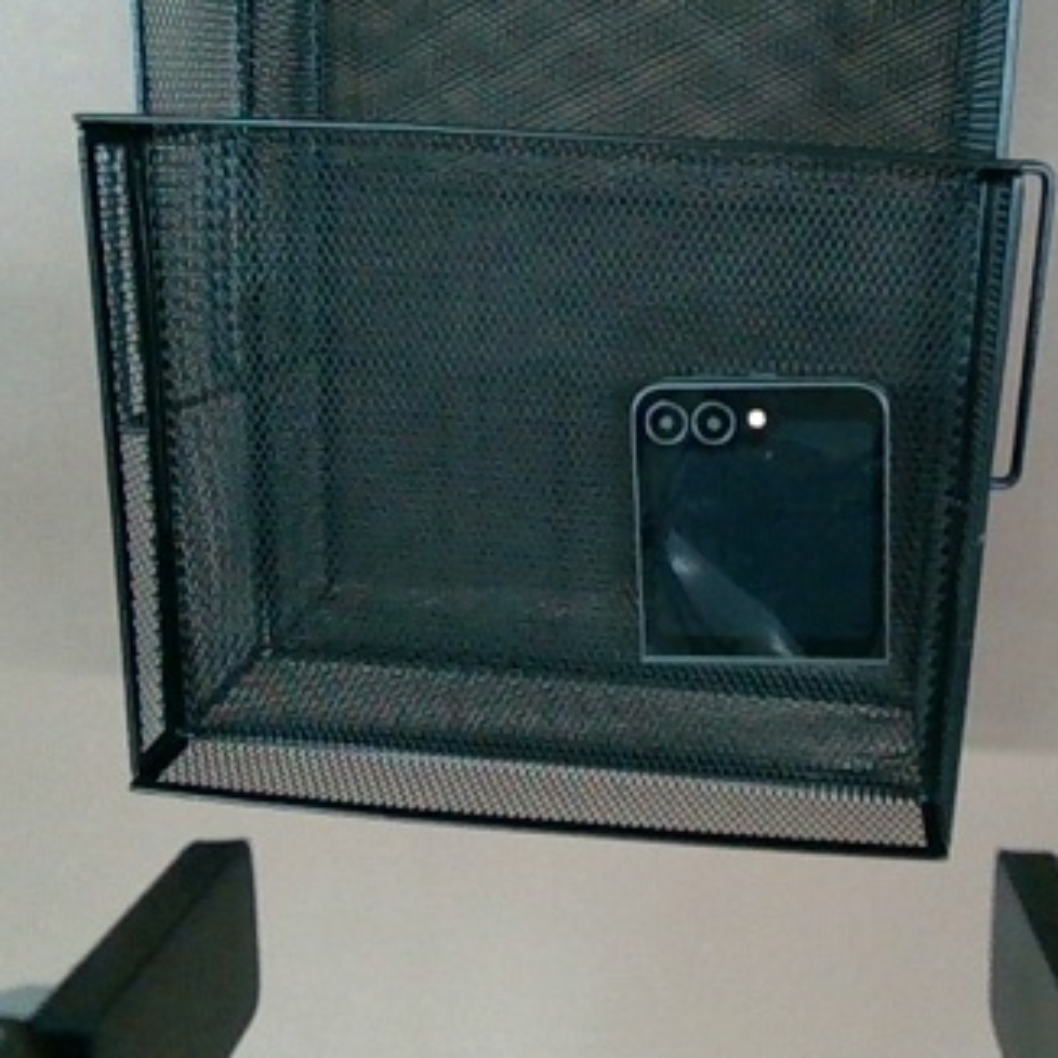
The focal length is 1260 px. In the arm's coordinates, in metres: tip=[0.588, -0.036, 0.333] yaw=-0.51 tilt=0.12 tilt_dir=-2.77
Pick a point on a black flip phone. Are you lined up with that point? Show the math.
Black flip phone: pixel (757, 475)
Spot straight below the gripper: (726, 494)
Gap right in the image ≈ 0.008 m
Gap up in the image ≈ 0.006 m
Image right, in the arm's axes = (cos(yaw), sin(yaw)) = (cos(-0.51), sin(-0.51)) = (0.873, -0.488)
Image up, in the arm's axes = (-sin(yaw), cos(yaw)) = (0.488, 0.873)
Move = gap right · image right + gap up · image up = 0.008 · (0.873, -0.488) + 0.006 · (0.488, 0.873) = (0.010, 0.001) m
Goal = tip + move = (0.588, -0.036) + (0.010, 0.001) = (0.598, -0.035) m
Length of the move = √(0.010² + 0.001²) = 0.010 m
Lined up (within 0.02 m)? 0.010 < 0.02, so yes
